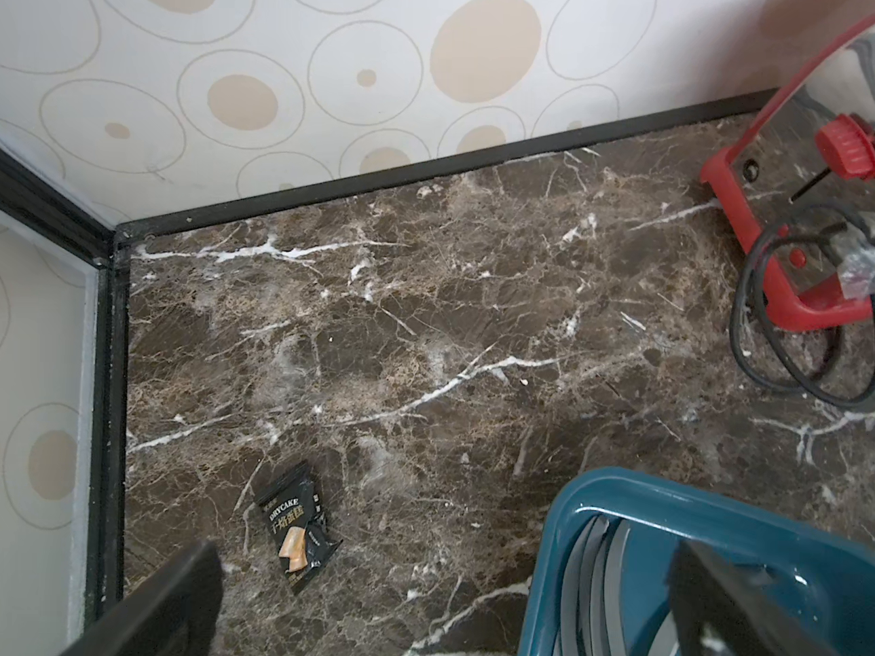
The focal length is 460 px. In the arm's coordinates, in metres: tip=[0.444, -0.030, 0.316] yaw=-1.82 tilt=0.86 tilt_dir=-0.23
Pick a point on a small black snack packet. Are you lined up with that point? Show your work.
Small black snack packet: at (291, 500)
Spot straight below the gripper: (456, 520)
Error right in the picture ≈ -0.132 m
Error up in the picture ≈ 0.014 m
Picture right, in the arm's axes = (cos(yaw), sin(yaw)) = (cos(-1.82), sin(-1.82)) = (-0.247, -0.969)
Picture up, in the arm's axes = (-sin(yaw), cos(yaw)) = (0.969, -0.247)
Move = error right · picture right + error up · picture up = -0.132 · (-0.247, -0.969) + 0.014 · (0.969, -0.247) = (0.046, 0.124) m
Goal = tip + move = (0.444, -0.030) + (0.046, 0.124) = (0.490, 0.094) m
Distance to move = √(0.046² + 0.124²) = 0.132 m
Lined up (within 0.02 m)? 0.132 ≥ 0.02, so no
